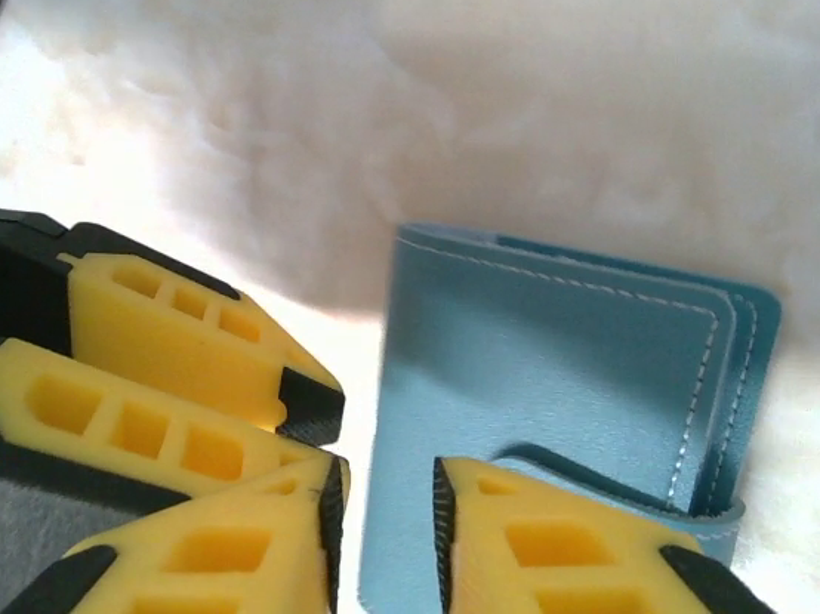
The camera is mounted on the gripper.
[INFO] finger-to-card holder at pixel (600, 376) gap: 0.044 meters
